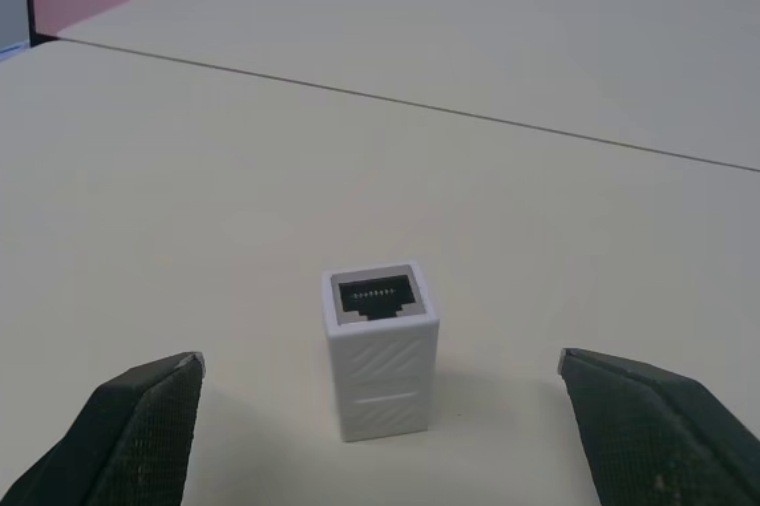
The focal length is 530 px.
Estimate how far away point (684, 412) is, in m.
0.07
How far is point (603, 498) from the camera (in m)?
0.08
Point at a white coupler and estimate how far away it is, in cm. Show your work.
Pixel: (381, 380)
Opposite edges: (330, 358), (436, 343)
Apparent size = √((436 - 330)² + (358 - 343)²) = 107 px
Physical size ≈ 2.0 cm
Distance from the camera = focal length × physical size / apparent size = 530 × 2.0 / 107 = 9.9 cm
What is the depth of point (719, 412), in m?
0.07
